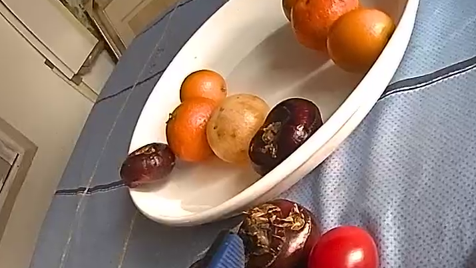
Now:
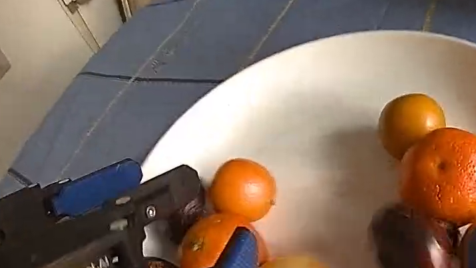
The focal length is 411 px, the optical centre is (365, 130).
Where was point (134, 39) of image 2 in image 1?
[126, 66]
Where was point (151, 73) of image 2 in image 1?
[146, 75]
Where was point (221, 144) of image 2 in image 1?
hidden
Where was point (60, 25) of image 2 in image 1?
[70, 98]
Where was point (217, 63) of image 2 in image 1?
hidden
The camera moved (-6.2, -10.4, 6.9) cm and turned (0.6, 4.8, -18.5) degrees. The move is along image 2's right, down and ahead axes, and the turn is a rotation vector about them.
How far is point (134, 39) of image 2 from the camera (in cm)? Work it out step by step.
Same point in image 1: (126, 66)
Lens distortion: too large to triangulate
Depth by eye ≈ 48.8 cm
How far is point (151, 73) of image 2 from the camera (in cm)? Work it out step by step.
Same point in image 1: (146, 75)
Lens distortion: too large to triangulate
Depth by eye ≈ 40.7 cm
